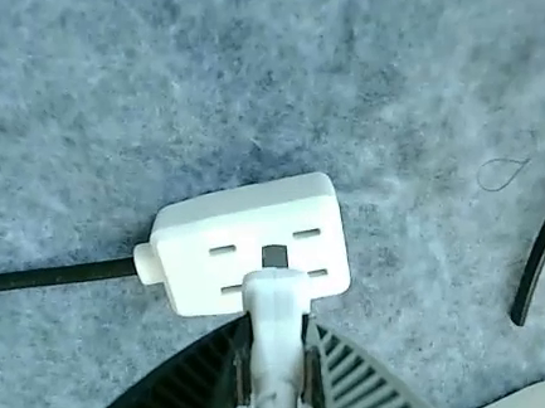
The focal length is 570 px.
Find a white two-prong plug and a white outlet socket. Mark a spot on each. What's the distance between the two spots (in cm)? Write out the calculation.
White two-prong plug: pixel (275, 368), depth ≈ 12.4 cm
White outlet socket: pixel (246, 244), depth ≈ 16.8 cm
Offset across the image ≈ 2.9 cm
Depth offset = 16.8 − 12.4 = 4.4 cm
Straight-line distance = √(offset across the image² + depth offset²) = √(2.9² + 4.4²) = 5.3 cm
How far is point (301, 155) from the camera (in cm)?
17.7
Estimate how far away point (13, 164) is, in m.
0.16
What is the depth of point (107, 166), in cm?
16.3
